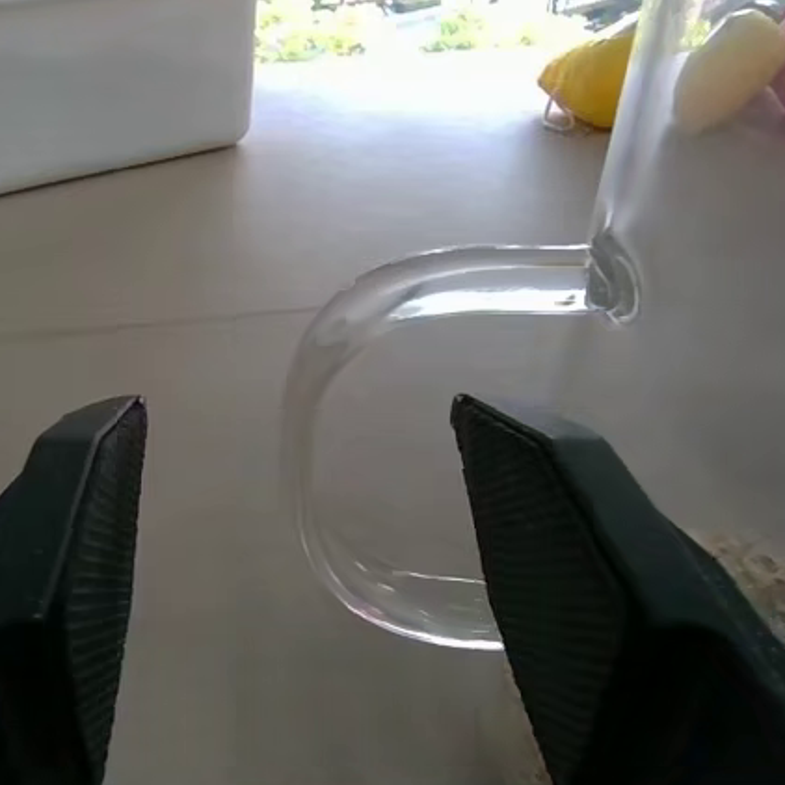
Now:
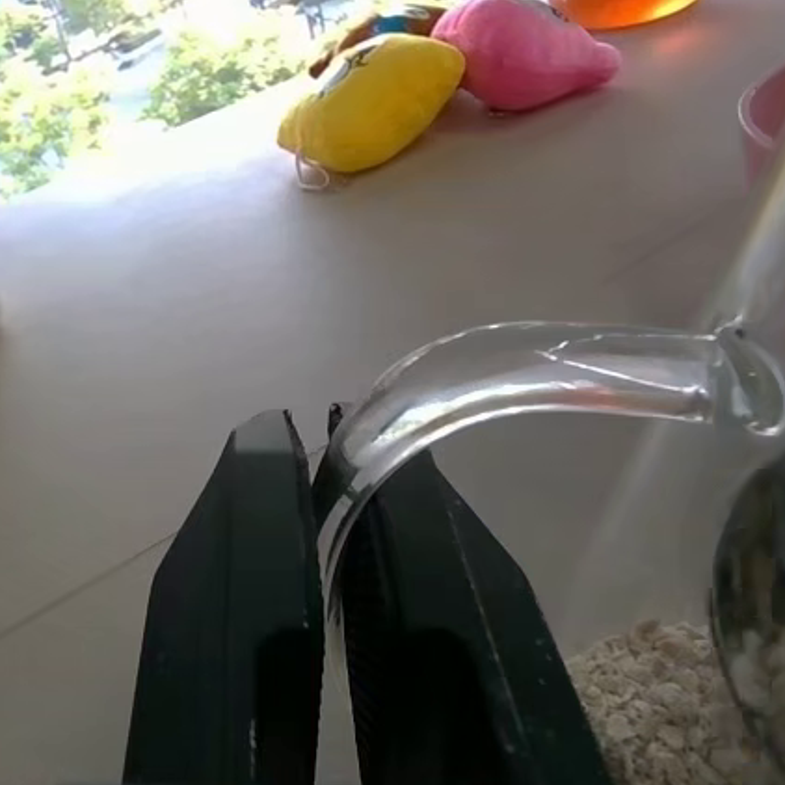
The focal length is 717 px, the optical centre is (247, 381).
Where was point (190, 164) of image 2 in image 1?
[445, 84]
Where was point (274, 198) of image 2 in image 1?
[515, 126]
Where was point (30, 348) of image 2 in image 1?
[259, 167]
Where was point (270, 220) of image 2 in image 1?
[506, 139]
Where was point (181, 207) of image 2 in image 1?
[426, 111]
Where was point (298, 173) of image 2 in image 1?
[545, 113]
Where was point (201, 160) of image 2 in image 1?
[457, 84]
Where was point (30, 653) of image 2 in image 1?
[204, 337]
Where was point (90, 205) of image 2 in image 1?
[342, 89]
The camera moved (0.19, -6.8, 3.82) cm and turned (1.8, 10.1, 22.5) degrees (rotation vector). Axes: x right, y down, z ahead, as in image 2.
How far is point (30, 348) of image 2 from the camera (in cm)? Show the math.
In image 1: (259, 167)
Lens distortion: small
Corrected for the turn = (259, 167) rotated by (-1.8, -10.1, -22.5) degrees = (55, 223)
Parallax in y = 223 - 348 = -125 px
Pixels from centre = 223 - 381 = -158 px
Depth = (focal length * move down - pixels from centre * move ahead) / parallax = (717 * (-6.8) - (-158) * 3.82) / (-125) = (-4875.6 - (-603.56)) / (-125) = -4272.04 / (-125) = 34.2 cm
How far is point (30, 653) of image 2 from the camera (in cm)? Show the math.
In image 1: (204, 337)
Lens distortion: small
Corrected for the turn = (204, 337) rotated by (-1.8, -10.1, -22.5) degrees = (68, 403)
Parallax in y = 403 - 653 = -250 px
Pixels from centre = 403 - 381 = 22 px
Depth = (focal length * move down - pixels from centre * move ahead) / parallax = (717 * (-6.8) - 22 * 3.82) / (-250) = (-4875.6 - 84.04) / (-250) = -4959.64 / (-250) = 19.8 cm
